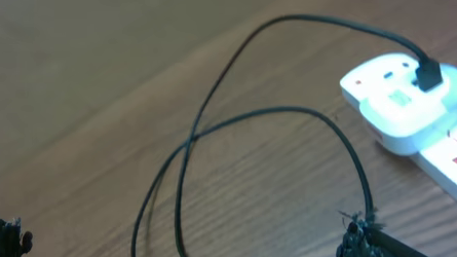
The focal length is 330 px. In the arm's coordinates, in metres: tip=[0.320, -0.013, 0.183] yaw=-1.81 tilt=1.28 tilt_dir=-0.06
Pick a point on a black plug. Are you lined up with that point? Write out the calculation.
Black plug: at (427, 76)
Where the gripper would land if it went straight down: below the image
Error right in the image ≈ 0.122 m
Error up in the image ≈ 0.142 m
Image right, in the arm's axes = (cos(yaw), sin(yaw)) = (cos(-1.81), sin(-1.81)) = (-0.237, -0.972)
Image up, in the arm's axes = (-sin(yaw), cos(yaw)) = (0.972, -0.237)
Move = error right · image right + error up · image up = 0.122 · (-0.237, -0.972) + 0.142 · (0.972, -0.237) = (0.109, -0.152) m
Target = tip + move = (0.320, -0.013) + (0.109, -0.152) = (0.429, -0.165) m
Distance to move = √(0.109² + (-0.152)²) = 0.187 m
Lined up (within 0.02 m)? 0.187 ≥ 0.02, so no
